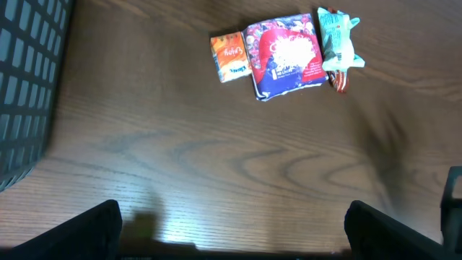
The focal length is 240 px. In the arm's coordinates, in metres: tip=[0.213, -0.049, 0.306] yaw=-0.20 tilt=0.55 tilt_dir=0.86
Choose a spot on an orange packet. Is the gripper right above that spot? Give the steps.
Orange packet: pixel (227, 44)
Going straight down, the gripper lands at: (177, 152)
Error right in the image ~ 0.073 m
Error up in the image ~ 0.181 m
Image right, in the arm's axes = (cos(yaw), sin(yaw)) = (cos(-0.20), sin(-0.20)) = (0.980, -0.199)
Image up, in the arm's axes = (-sin(yaw), cos(yaw)) = (0.199, 0.980)
Move = error right * image right + error up * image up = 0.073 * (0.980, -0.199) + 0.181 * (0.199, 0.980) = (0.108, 0.163) m
New position = tip + move = (0.213, -0.049) + (0.108, 0.163) = (0.321, 0.114) m
Distance to move = sqrt(0.108**2 + 0.163**2) = 0.196 m
Lined up (within 0.02 m)? 0.196 >= 0.02, so no
